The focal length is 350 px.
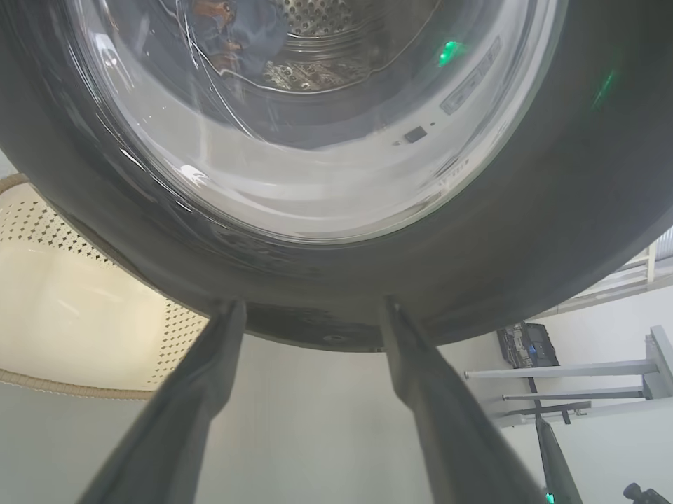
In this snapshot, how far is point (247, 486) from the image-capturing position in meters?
0.536

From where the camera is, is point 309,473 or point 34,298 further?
point 309,473

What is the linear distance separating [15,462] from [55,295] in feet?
0.658

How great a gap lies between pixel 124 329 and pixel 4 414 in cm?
16.8

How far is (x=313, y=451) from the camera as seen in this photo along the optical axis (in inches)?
26.34

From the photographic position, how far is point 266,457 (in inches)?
22.99

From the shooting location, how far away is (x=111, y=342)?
1.553ft

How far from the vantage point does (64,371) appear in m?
0.414

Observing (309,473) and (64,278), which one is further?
(309,473)

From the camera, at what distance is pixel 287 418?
0.655 meters

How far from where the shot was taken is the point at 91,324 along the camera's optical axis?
0.464m

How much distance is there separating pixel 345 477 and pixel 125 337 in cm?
50.8

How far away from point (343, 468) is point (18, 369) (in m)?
0.588

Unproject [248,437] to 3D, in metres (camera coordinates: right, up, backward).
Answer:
(-0.149, -0.316, -0.574)

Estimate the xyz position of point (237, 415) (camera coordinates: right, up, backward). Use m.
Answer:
(-0.167, -0.276, -0.569)

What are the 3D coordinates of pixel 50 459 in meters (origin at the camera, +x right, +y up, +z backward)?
(-0.326, -0.238, -0.364)

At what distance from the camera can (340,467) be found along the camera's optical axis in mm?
693

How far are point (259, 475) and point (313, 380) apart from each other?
0.739ft

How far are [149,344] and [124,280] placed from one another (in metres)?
0.107

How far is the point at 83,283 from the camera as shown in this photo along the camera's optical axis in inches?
18.50
